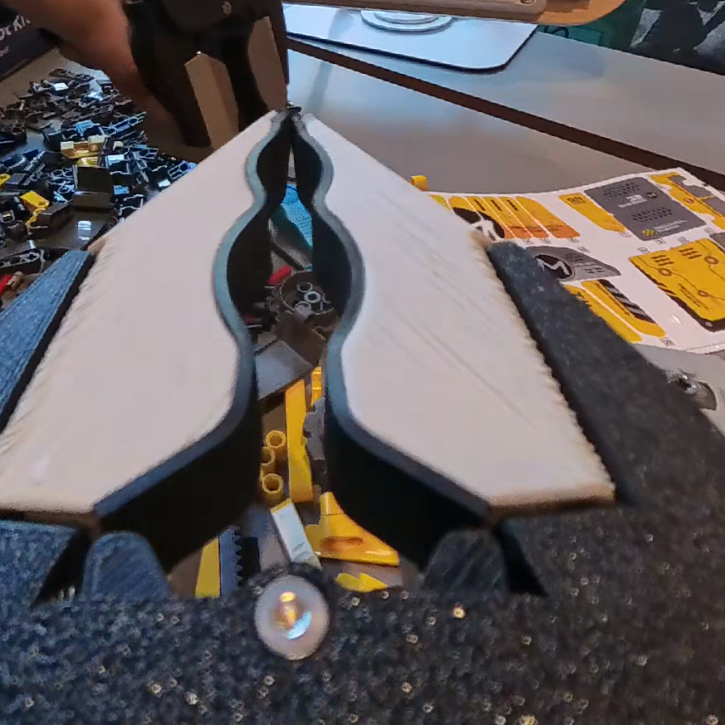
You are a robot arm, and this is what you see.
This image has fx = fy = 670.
<question>What depth would a depth sensor at the camera report for point (190, 276)?</question>
<answer>Around 8.9 cm.</answer>
<question>Kindly provide the distance between point (419, 245) and point (377, 61).</question>
<answer>Around 47.8 cm.</answer>
<question>Straight-line distance, point (19, 225) to point (137, 299)?</question>
<answer>Around 29.4 cm.</answer>
<question>Compare point (19, 225) with point (137, 299): which one is closer to the camera?</question>
<answer>Point (137, 299).</answer>
<question>So how far away from us is point (377, 61) in this picture?</question>
<answer>Around 51.5 cm.</answer>
<question>I'd like the distance from the camera to point (419, 245).</question>
<answer>Around 9.7 cm.</answer>
